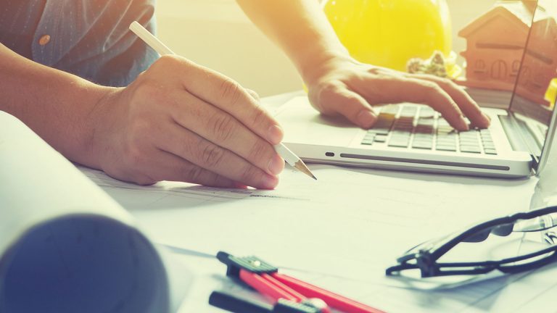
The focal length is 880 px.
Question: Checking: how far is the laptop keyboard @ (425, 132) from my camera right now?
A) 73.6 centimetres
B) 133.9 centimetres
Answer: A

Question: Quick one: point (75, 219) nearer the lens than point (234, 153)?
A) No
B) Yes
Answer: B

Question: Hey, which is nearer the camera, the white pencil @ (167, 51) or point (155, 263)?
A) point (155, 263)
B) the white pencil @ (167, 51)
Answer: A

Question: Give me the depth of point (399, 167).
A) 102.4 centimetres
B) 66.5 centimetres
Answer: B

